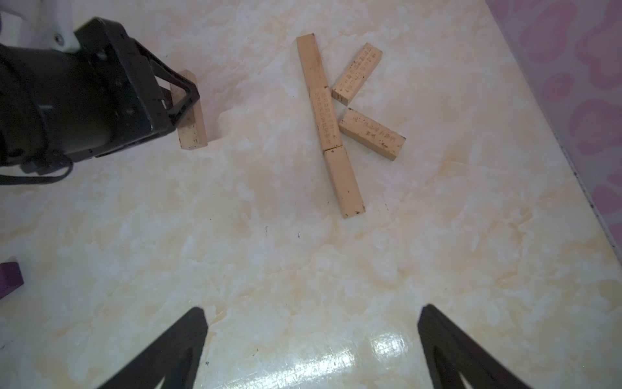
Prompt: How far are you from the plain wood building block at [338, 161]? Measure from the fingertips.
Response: 18.0 cm

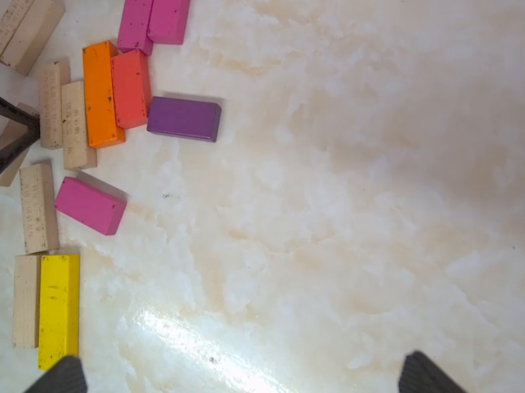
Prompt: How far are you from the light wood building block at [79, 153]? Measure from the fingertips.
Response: 26.8 cm

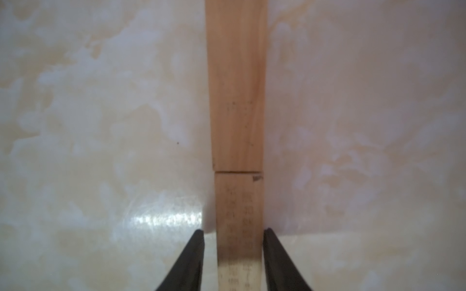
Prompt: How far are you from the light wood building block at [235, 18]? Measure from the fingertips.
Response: 10.2 cm

